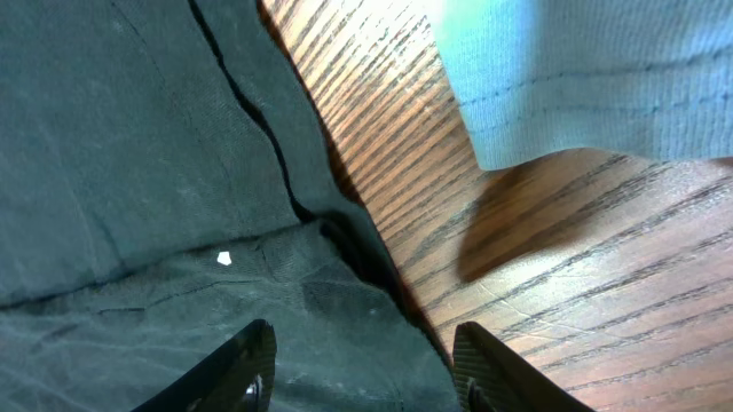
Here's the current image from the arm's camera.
In the plane perpendicular to the gripper's axis, the tool must move to align with the cloth @ (581, 73) by 3.8 cm right and 6.5 cm up.
